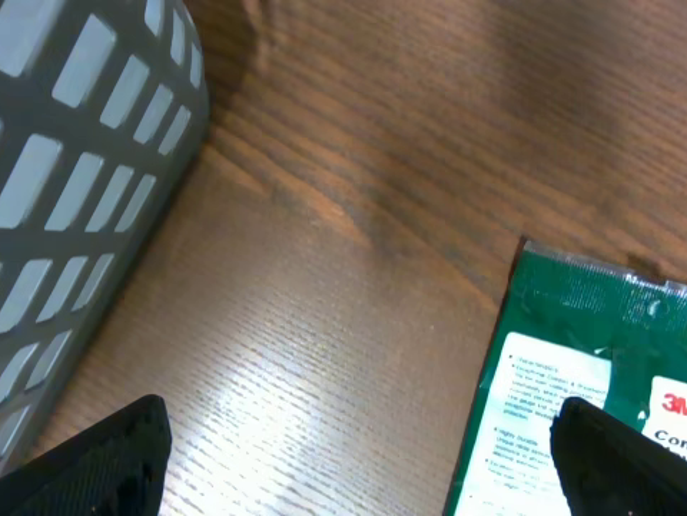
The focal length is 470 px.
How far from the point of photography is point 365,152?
23.6cm

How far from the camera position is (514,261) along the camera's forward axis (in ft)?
0.749

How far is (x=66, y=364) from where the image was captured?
0.220 m

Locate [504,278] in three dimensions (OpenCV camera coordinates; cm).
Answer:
(8.0, 1.0, 22.9)

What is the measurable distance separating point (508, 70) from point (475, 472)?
0.197 meters

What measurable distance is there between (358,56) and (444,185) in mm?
80

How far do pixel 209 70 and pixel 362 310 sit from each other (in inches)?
5.79

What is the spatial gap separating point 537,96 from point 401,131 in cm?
7.0

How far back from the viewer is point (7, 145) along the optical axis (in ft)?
0.371

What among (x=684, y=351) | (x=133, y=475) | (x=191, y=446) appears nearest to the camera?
(x=133, y=475)

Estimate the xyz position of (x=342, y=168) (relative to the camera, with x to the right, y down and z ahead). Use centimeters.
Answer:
(0.0, -4.5, 23.7)

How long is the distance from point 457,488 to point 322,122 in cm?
19.1

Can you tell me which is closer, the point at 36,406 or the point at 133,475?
the point at 133,475

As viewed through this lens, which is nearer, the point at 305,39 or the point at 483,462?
the point at 483,462

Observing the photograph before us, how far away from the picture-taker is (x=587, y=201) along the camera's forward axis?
0.227m

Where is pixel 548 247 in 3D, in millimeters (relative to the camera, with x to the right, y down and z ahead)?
(102, -5, 227)

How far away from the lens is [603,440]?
0.075m

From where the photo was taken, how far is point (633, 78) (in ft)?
0.745

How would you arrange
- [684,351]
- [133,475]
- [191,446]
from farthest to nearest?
[191,446] > [684,351] > [133,475]

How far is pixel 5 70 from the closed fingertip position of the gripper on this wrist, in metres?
0.107

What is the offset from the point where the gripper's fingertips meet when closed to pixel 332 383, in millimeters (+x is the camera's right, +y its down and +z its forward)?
(-7, 29, 139)

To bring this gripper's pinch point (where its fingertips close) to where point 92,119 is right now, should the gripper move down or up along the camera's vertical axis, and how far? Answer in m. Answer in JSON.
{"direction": "up", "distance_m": 0.075}

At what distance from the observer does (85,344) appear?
0.237m

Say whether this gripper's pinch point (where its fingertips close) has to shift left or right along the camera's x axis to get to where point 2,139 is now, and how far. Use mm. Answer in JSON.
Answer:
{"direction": "left", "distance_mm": 82}

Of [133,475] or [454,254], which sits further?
[454,254]

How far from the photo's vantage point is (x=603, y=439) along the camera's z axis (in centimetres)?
7.5

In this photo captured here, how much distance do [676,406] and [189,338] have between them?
235 mm
